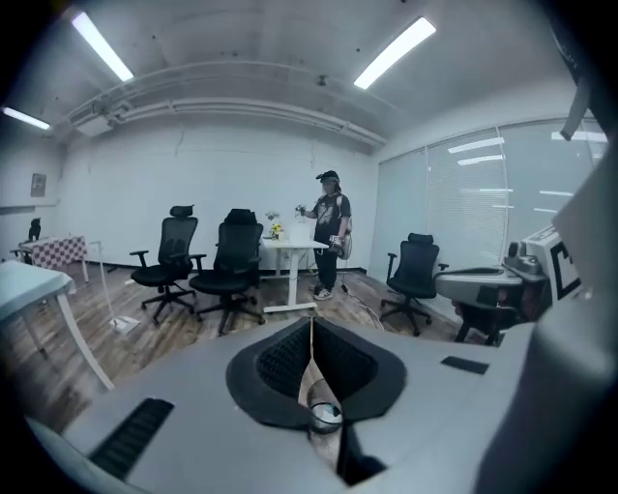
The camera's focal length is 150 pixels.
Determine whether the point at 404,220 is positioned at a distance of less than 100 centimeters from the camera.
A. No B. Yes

A. No

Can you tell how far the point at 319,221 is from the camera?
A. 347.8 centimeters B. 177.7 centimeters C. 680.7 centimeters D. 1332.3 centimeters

B. 177.7 centimeters

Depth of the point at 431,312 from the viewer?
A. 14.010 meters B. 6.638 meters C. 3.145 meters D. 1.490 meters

D. 1.490 meters

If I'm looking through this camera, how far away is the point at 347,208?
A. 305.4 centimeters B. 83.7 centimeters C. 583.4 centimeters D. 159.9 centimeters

D. 159.9 centimeters

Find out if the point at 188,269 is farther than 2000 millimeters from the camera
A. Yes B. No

B. No

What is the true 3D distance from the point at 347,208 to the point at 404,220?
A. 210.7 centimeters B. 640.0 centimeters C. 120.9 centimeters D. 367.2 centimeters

C. 120.9 centimeters

